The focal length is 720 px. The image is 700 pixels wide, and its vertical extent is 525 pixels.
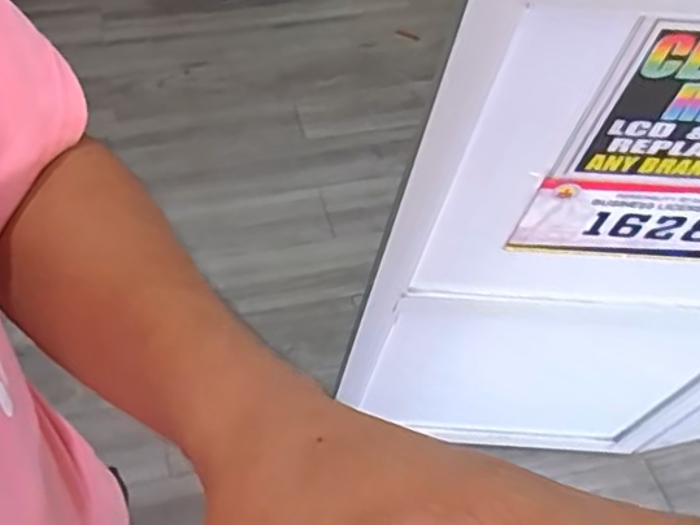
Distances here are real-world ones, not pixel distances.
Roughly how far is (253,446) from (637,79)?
59.2cm

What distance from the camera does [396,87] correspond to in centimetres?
192.3

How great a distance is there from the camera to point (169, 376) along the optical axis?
23.0cm

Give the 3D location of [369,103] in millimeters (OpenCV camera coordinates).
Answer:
(42, -424, 1913)

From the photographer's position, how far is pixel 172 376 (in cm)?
23.0

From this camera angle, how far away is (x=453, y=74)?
2.145ft

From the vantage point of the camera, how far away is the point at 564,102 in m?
0.68

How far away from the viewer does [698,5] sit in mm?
593

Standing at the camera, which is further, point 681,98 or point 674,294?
point 674,294

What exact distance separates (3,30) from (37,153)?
0.183 ft

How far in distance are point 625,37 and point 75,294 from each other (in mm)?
509

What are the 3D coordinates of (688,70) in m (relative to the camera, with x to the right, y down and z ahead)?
(0.287, -0.167, 0.659)

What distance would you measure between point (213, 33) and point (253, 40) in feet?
0.38

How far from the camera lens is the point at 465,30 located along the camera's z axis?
23.99 inches

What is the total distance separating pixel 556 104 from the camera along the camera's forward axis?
2.247 feet

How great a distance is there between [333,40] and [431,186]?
4.578 feet

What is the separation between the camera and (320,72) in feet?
6.38

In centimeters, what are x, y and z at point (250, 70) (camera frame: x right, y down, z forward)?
(-27.6, -51.9, 190.6)

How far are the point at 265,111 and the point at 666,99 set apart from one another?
1306mm
